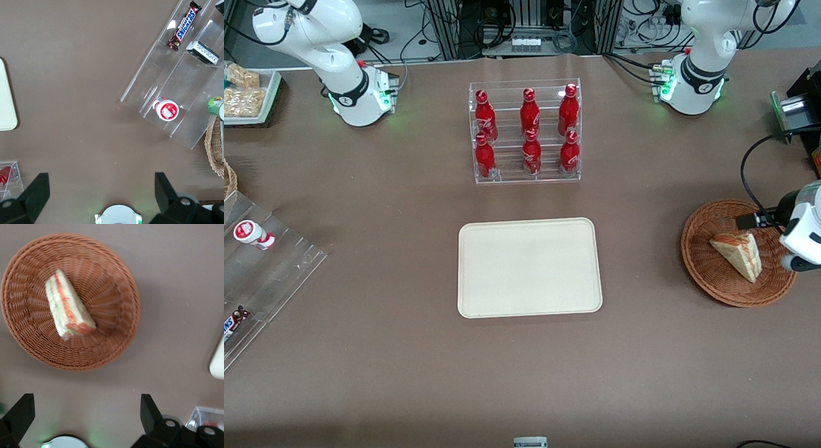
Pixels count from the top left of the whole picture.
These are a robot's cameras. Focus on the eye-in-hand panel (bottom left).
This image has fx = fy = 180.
Query: Which one is closer up, the basket at [110, 341] or the sandwich at [69, 305]?
Result: the sandwich
Query: Which one is closer up, the spot at [222, 266] or the spot at [36, 418]?
Result: the spot at [222, 266]
Query: Which one is closer up, the spot at [100, 272] or the spot at [158, 346]?
Result: the spot at [100, 272]
Query: What distance is the spot at [159, 273] from the camera at (centimeters)? Don't use digits.
Result: thirty-nine centimetres
